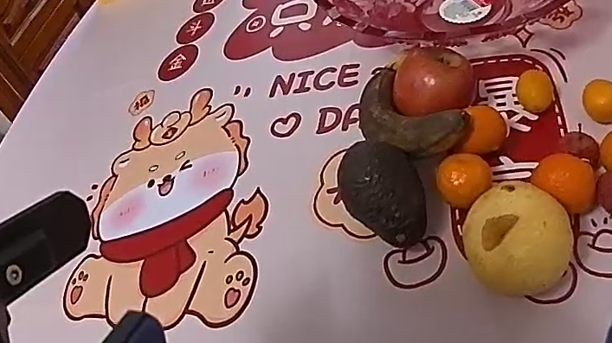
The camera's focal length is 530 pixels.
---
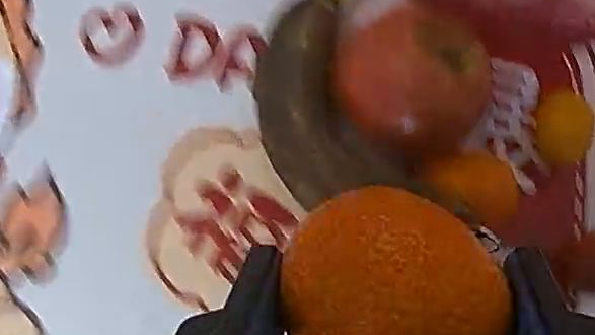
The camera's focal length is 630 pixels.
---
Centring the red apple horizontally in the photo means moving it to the left.
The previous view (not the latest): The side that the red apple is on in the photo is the right.
